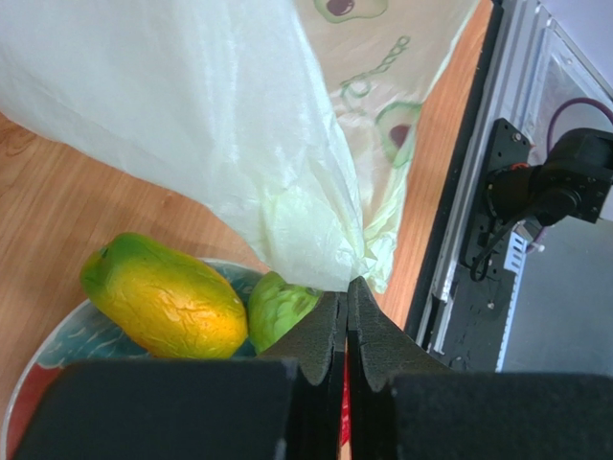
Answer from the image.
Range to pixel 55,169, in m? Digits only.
0.296
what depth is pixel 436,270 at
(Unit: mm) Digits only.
459
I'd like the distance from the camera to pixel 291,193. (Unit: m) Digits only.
0.132
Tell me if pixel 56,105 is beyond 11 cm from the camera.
Yes.
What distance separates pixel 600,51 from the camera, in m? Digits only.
0.606
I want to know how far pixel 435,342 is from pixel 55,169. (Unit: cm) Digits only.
38.1
